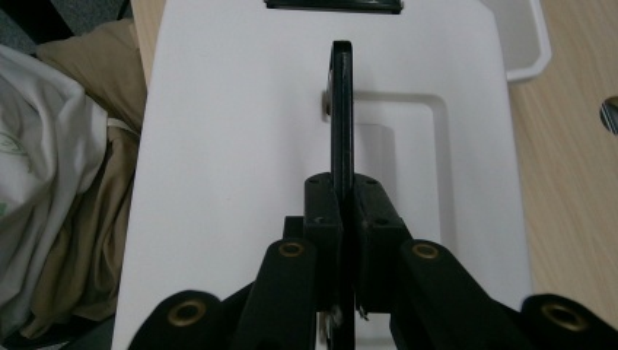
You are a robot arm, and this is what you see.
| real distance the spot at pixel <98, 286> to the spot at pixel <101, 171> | 0.148m |
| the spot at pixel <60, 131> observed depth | 0.374m |
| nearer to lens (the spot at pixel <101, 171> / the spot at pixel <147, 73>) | the spot at pixel <147, 73> |
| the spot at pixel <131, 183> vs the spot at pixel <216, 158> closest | the spot at pixel <216, 158> |
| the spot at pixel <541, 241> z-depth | 0.335m |
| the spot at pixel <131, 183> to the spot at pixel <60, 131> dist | 0.099m |
